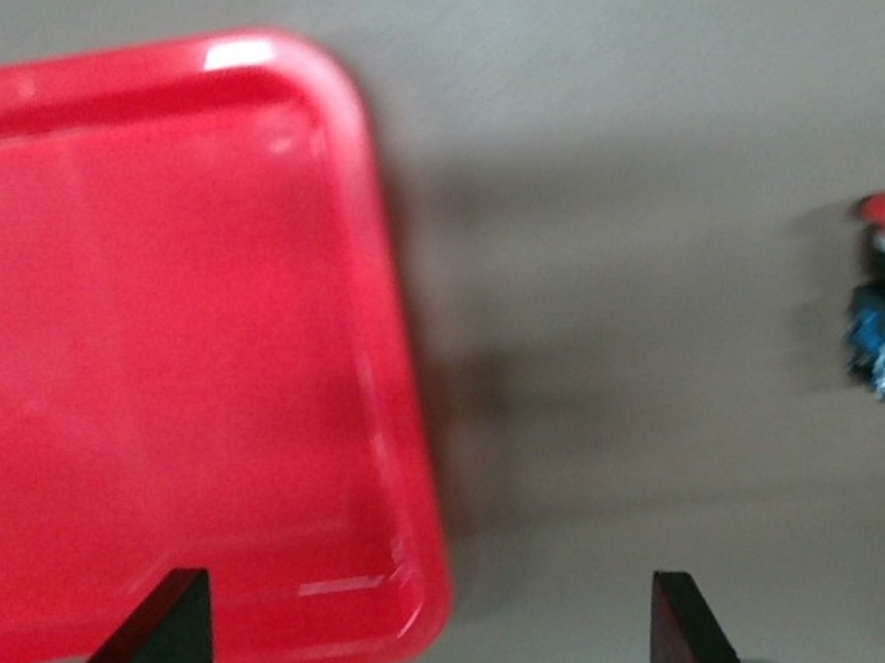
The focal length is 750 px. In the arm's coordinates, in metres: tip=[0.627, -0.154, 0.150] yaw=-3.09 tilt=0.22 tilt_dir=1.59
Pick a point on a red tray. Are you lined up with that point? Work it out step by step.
Red tray: pixel (134, 363)
Going straight down, the gripper lands at: (457, 341)
Gap right in the image ~ -0.137 m
Gap up in the image ~ -0.008 m
Image right, in the arm's axes = (cos(yaw), sin(yaw)) = (cos(-3.09), sin(-3.09)) = (-0.999, -0.052)
Image up, in the arm's axes = (-sin(yaw), cos(yaw)) = (0.052, -0.999)
Move = gap right * image right + gap up * image up = -0.137 * (-0.999, -0.052) + (-0.008) * (0.052, -0.999) = (0.136, 0.015) m
Goal = tip + move = (0.627, -0.154) + (0.136, 0.015) = (0.763, -0.139) m
Length of the move = sqrt(0.136**2 + 0.015**2) = 0.137 m
Lined up (within 0.02 m)? 0.137 >= 0.02, so no
